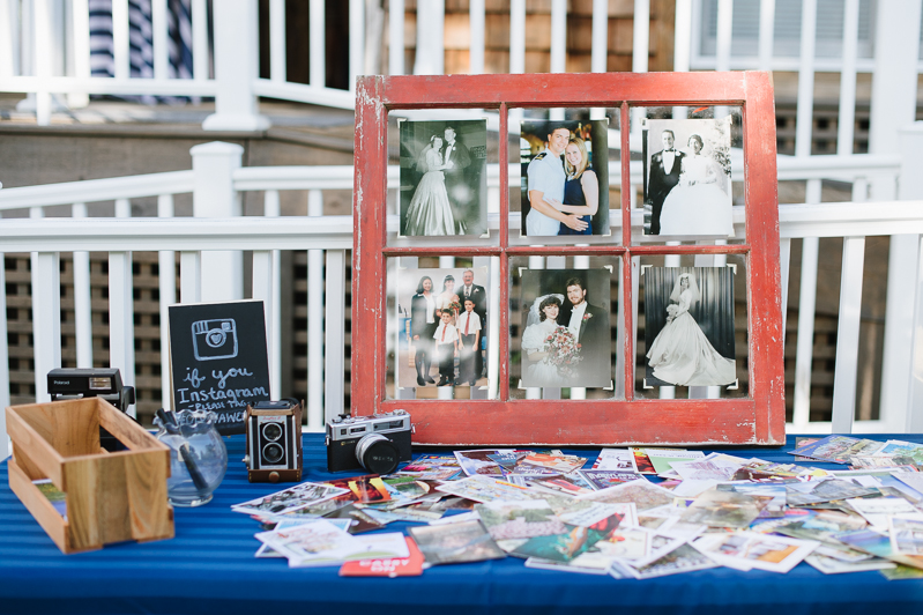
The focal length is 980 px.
| depth to the photo of bride in white gown located at (687, 343) | 1.66 meters |
| depth to the wooden crate | 1.24 meters |
| the glass jar z-depth | 1.37 meters |
